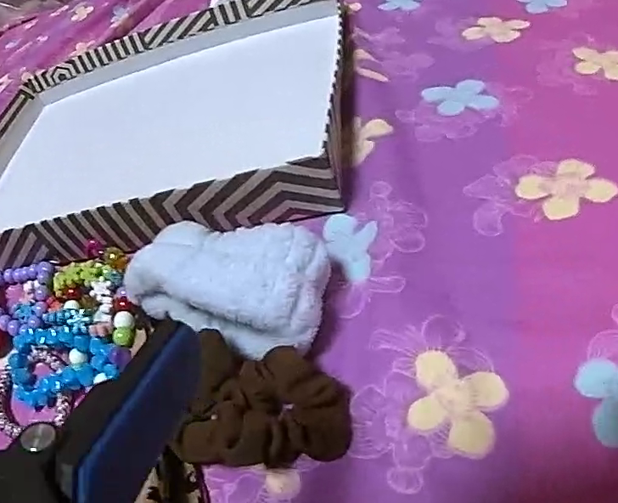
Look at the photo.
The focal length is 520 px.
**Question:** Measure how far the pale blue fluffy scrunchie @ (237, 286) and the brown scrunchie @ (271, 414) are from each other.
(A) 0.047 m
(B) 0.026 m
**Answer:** A

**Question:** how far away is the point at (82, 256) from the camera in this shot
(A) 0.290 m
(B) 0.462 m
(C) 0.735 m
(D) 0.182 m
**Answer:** A

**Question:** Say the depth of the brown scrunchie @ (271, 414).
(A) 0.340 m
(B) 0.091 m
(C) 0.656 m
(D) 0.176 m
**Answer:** D

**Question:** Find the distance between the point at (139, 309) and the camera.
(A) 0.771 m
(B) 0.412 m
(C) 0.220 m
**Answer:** C

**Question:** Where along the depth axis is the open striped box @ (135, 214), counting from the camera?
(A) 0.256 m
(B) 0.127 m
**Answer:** A

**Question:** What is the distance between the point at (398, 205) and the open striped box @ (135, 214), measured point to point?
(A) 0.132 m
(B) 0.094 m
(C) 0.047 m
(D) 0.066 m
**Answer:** A

